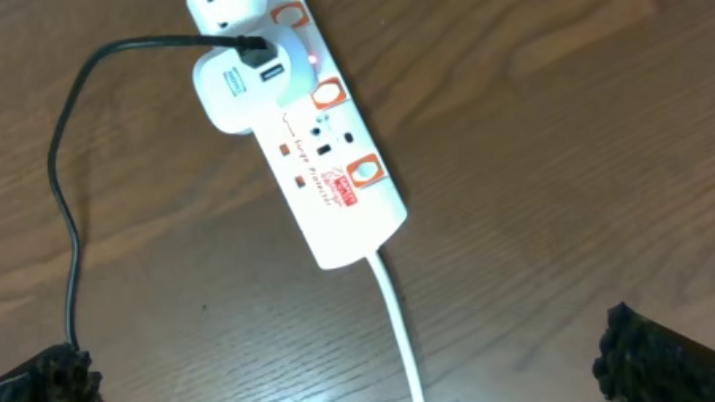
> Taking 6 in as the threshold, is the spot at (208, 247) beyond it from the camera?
Yes
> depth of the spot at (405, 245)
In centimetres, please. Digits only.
34.9
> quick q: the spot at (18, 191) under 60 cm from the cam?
Yes
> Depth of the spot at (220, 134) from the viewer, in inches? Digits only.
13.6
